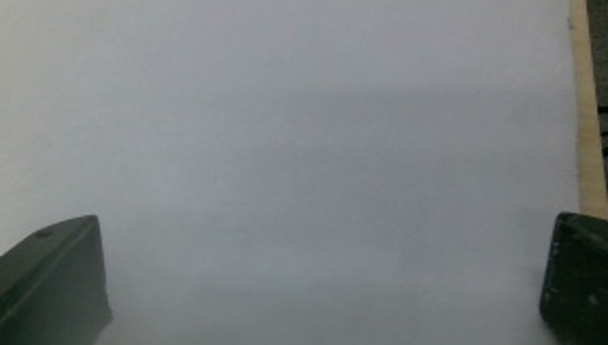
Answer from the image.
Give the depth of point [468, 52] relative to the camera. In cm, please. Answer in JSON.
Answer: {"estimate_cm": 15}
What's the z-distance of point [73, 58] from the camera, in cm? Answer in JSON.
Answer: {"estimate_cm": 17}
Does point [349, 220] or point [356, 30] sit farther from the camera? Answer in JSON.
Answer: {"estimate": "point [356, 30]"}
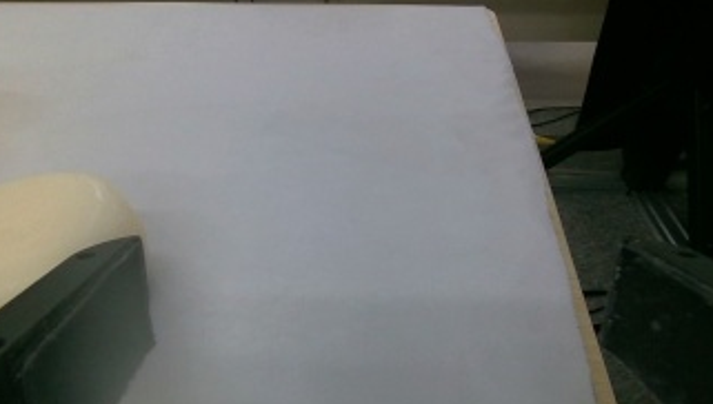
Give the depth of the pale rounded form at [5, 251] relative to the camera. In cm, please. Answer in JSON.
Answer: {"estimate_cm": 13}
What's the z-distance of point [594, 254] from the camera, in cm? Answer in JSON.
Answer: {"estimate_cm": 120}
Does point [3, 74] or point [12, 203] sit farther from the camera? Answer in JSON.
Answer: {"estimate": "point [3, 74]"}
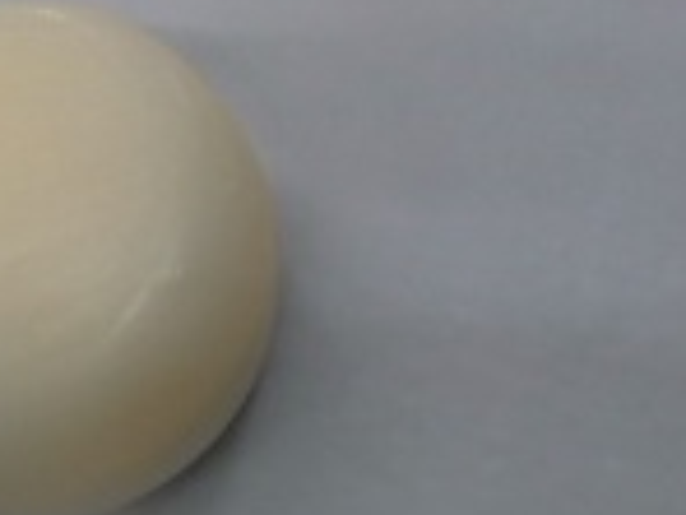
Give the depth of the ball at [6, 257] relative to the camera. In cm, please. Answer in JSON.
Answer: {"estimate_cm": 12}
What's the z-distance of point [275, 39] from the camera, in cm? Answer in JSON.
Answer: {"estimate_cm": 17}
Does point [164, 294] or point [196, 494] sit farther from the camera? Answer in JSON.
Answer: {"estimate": "point [196, 494]"}
